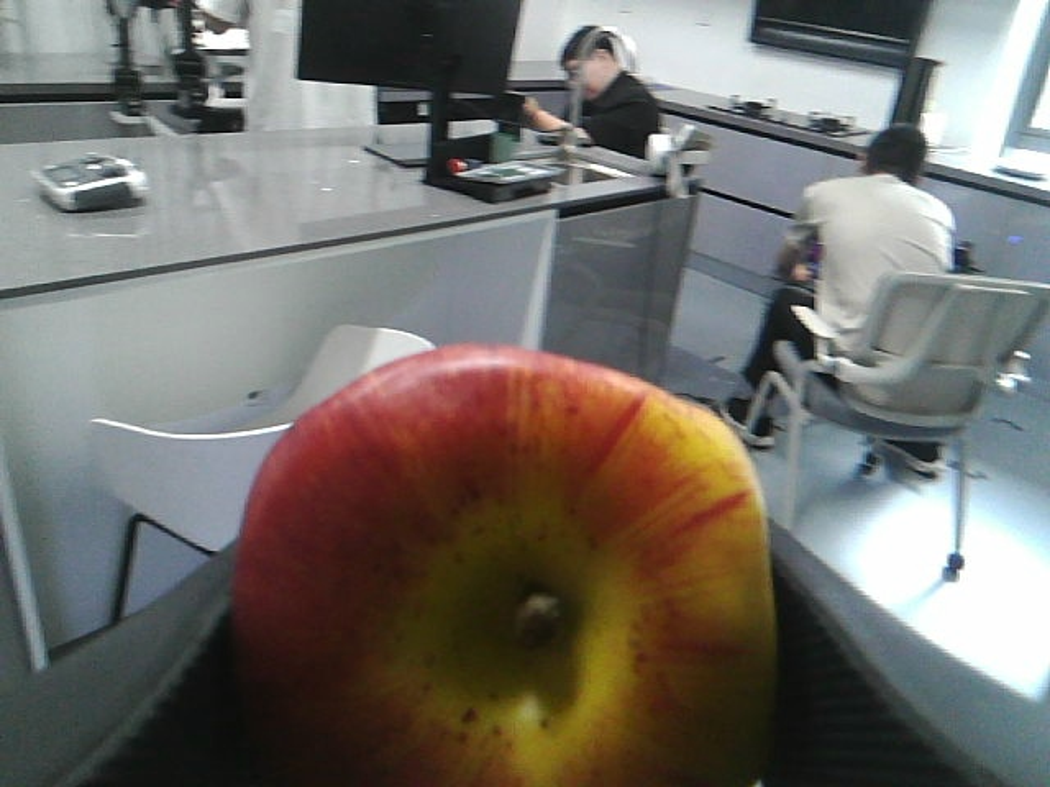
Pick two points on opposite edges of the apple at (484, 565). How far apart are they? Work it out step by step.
Actual size ≈ 6.0 cm
Edges: (235, 565), (768, 565)
Apparent size = 768 − 235 = 533 px
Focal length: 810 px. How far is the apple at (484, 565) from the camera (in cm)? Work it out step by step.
Depth = focal length × actual size ÷ apparent size = 810 × 6.0 ÷ 533 = 9.1 cm
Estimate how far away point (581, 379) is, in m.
0.095
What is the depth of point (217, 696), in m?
0.085
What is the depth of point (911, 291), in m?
1.938
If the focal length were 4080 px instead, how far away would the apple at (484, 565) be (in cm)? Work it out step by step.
Depth = focal length × actual size ÷ apparent size = 4080 × 6.0 ÷ 533 = 45.9 cm
